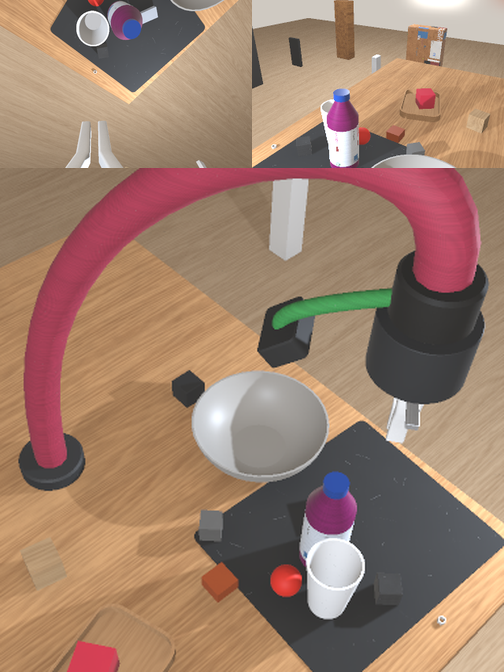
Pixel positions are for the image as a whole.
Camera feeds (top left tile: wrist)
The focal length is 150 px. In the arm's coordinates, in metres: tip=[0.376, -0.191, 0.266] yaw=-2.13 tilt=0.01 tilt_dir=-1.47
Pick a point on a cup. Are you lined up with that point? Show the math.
Cup: at (92, 28)
Going straight down, the gripper lands at: (93, 35)
Offset right in the image: about -0.003 m
Offset up in the image: about 0.009 m
Image right, in the arm's axes = (cos(yaw), sin(yaw)) = (cos(-2.13), sin(-2.13)) = (-0.531, -0.848)
Image up, in the arm's axes = (-sin(yaw), cos(yaw)) = (0.848, -0.531)
Move = offset right * image right + offset up * image up = -0.003 * (-0.531, -0.848) + 0.009 * (0.848, -0.531) = (0.009, -0.002) m
Target = tip + move = (0.376, -0.191) + (0.009, -0.002) = (0.385, -0.193) m
Distance to move = sqrt(0.009^2 + (-0.002)^2) = 0.009 m
Lined up (within 0.02 m)? 0.009 < 0.02, so yes
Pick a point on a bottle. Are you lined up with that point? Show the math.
Bottle: at (123, 19)
Going straight down, the gripper lands at: (93, 35)
Offset right in the image: about 0.054 m
Offset up in the image: about 0.051 m
Image right, in the arm's axes = (cos(yaw), sin(yaw)) = (cos(-2.13), sin(-2.13)) = (-0.531, -0.848)
Image up, in the arm's axes = (-sin(yaw), cos(yaw)) = (0.848, -0.531)
Move = offset right * image right + offset up * image up = 0.054 * (-0.531, -0.848) + 0.051 * (0.848, -0.531) = (0.015, -0.073) m
Target = tip + move = (0.376, -0.191) + (0.015, -0.073) = (0.391, -0.264) m
Distance to move = sqrt(0.015^2 + (-0.073)^2) = 0.075 m
Lined up (within 0.02 m)? 0.075 >= 0.02, so no
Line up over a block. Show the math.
Block: at (149, 14)
Going straight down, the gripper lands at: (93, 35)
Offset right in the image: about 0.137 m
Offset up in the image: about 0.042 m
Image right, in the arm's axes = (cos(yaw), sin(yaw)) = (cos(-2.13), sin(-2.13)) = (-0.531, -0.848)
Image up, in the arm's axes = (-sin(yaw), cos(yaw)) = (0.848, -0.531)
Move = offset right * image right + offset up * image up = 0.137 * (-0.531, -0.848) + 0.042 * (0.848, -0.531) = (-0.037, -0.138) m
Target = tip + move = (0.376, -0.191) + (-0.037, -0.138) = (0.339, -0.329) m
Distance to move = sqrt((-0.037)^2 + (-0.138)^2) = 0.143 m
Lined up already (within 0.02 m)? 0.143 >= 0.02, so no
